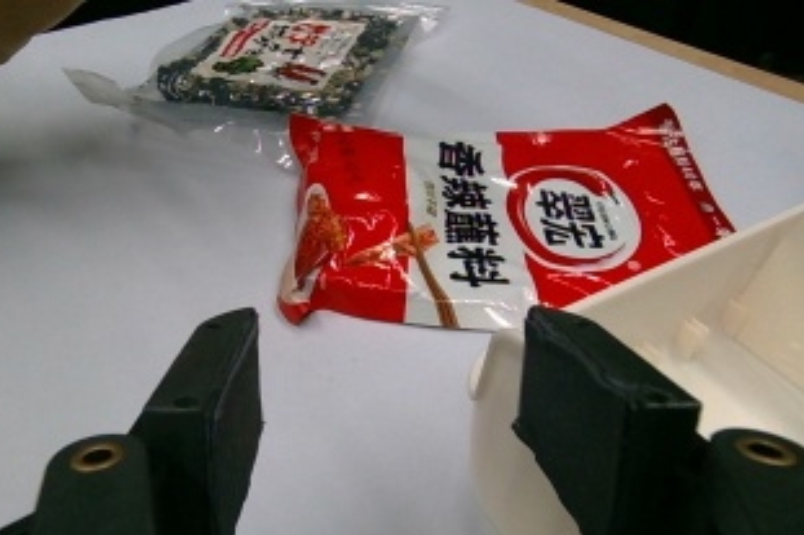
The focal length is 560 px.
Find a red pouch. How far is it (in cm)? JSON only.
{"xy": [458, 228], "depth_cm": 27.6}
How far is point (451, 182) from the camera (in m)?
0.302
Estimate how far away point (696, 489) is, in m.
0.068
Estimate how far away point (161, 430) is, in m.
0.070
